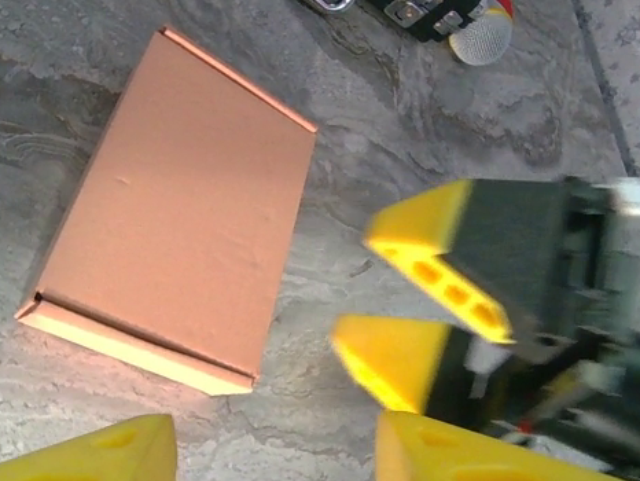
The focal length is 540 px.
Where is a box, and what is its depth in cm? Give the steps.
Location: (160, 279)
Edge pixels: (86, 171), (285, 266)
Size in the image = √((285 − 86)² + (266 − 171)²) = 221 px
True size ≈ 10.2 cm
Distance from the camera = focal length × true size ÷ size in the image = 540 × 10.2 ÷ 221 = 24.9 cm
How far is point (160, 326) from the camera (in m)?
0.223
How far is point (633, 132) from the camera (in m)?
0.713
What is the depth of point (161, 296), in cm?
22.6
